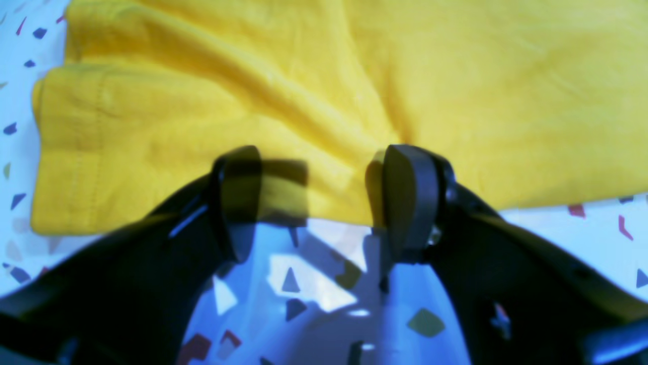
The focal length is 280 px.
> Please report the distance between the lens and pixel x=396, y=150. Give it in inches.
3.7 inches.
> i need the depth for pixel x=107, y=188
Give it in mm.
125 millimeters.
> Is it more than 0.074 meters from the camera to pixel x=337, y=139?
Yes.
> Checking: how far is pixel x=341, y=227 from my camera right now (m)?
0.117 meters.
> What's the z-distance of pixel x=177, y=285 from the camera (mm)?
70 millimeters.
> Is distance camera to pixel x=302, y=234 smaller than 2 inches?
No.
